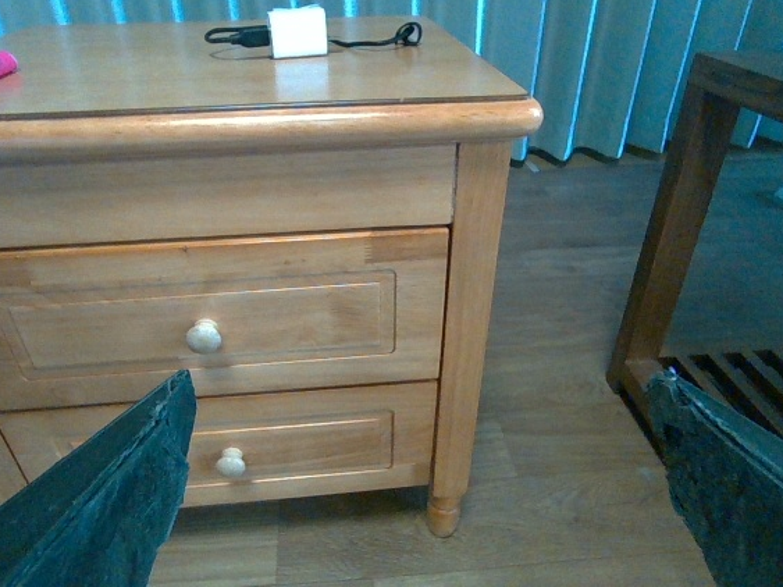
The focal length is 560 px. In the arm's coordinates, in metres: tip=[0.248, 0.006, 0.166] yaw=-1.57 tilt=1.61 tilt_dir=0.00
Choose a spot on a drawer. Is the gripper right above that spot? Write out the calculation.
Drawer: pixel (194, 320)
Going straight down, the gripper lands: below the image
Error right in the image ~ -0.145 m
Error up in the image ~ 0.270 m
Image right, in the arm's axes = (cos(yaw), sin(yaw)) = (cos(-1.57), sin(-1.57)) = (0.001, -1.000)
Image up, in the arm's axes = (-sin(yaw), cos(yaw)) = (1.000, 0.001)
Move = error right * image right + error up * image up = -0.145 * (0.001, -1.000) + 0.270 * (1.000, 0.001) = (0.270, 0.145) m
Target = tip + move = (0.248, 0.006) + (0.270, 0.145) = (0.518, 0.151) m
Length of the move = sqrt(0.270**2 + 0.145**2) = 0.306 m
Lined up (within 0.02 m)? 0.306 >= 0.02, so no
